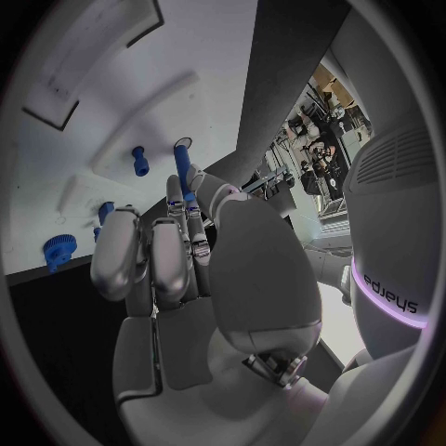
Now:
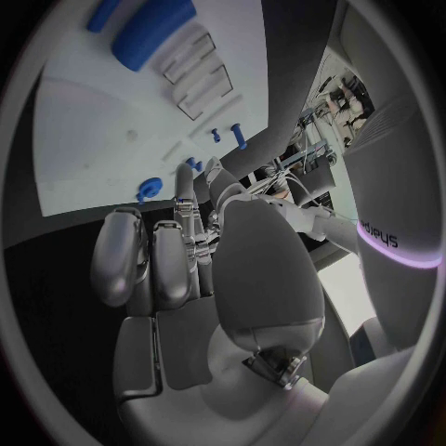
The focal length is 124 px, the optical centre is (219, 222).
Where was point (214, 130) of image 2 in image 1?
[136, 150]
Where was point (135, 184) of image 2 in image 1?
[35, 246]
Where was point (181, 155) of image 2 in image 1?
[88, 199]
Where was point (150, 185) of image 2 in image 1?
[58, 247]
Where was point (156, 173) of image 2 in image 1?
[59, 229]
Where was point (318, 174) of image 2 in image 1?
[279, 198]
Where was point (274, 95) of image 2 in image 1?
[253, 95]
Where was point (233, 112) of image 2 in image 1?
[175, 112]
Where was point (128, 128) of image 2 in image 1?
out of view
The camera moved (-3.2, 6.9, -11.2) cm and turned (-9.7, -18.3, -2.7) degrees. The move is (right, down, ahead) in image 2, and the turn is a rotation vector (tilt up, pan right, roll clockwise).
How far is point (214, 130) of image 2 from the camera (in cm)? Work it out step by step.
In image 1: (136, 150)
Lens distortion: too large to triangulate
Estimated depth ≈ 21.1 cm
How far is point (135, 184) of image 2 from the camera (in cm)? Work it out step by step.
In image 1: (35, 246)
Lens distortion: too large to triangulate
Estimated depth ≈ 23.9 cm
